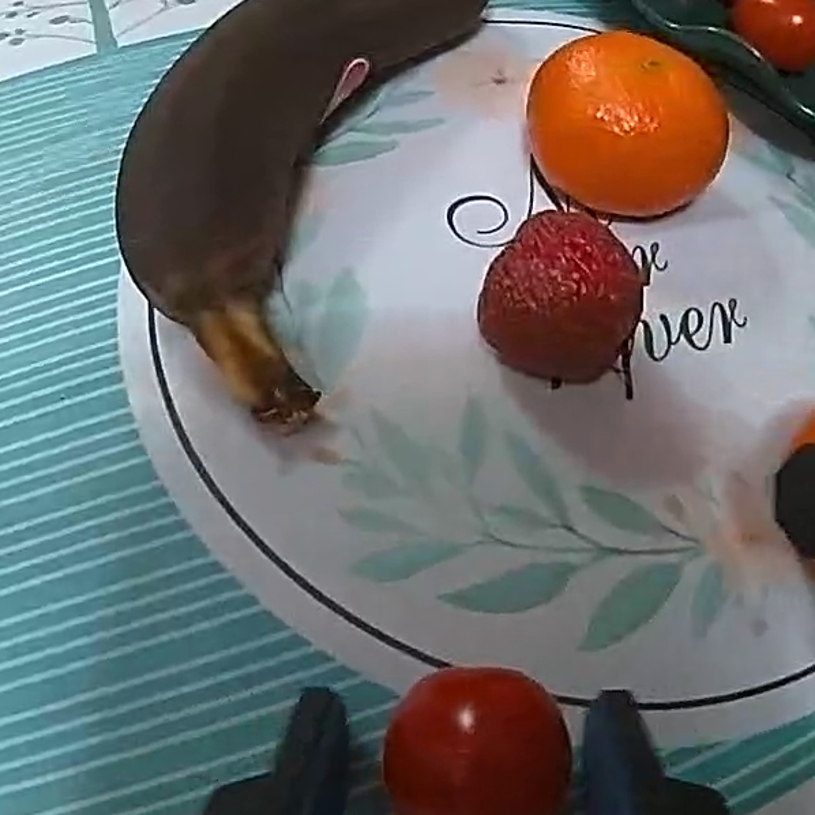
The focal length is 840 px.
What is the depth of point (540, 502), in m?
0.151
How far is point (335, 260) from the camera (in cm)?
16.8
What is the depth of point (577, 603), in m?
0.143
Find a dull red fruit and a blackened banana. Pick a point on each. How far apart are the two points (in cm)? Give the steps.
Dull red fruit: pixel (560, 292), depth ≈ 14.0 cm
Blackened banana: pixel (211, 175), depth ≈ 14.4 cm
Gap in the image plane ≈ 6.8 cm
Depth gap = 14.4 - 14.0 = 0.4 cm
Distance = sqrt(gap in the image plane^2 + depth gap^2) = sqrt(6.8^2 + 0.4^2) = 6.8 cm
